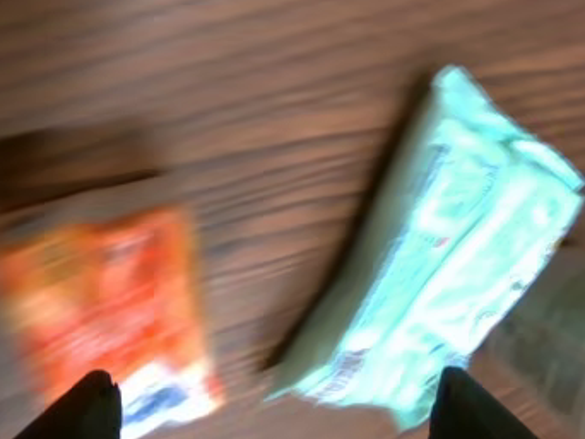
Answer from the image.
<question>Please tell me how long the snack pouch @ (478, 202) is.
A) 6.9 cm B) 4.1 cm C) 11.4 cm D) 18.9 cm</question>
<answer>C</answer>
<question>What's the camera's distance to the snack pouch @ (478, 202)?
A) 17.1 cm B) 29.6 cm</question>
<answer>A</answer>
